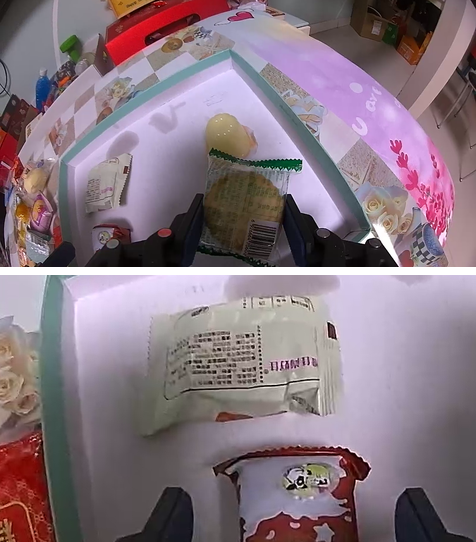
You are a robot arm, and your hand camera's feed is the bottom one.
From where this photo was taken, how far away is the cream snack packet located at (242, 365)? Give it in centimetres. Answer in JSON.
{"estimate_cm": 17.6}
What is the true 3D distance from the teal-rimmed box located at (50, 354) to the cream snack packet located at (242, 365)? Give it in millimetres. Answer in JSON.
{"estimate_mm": 87}
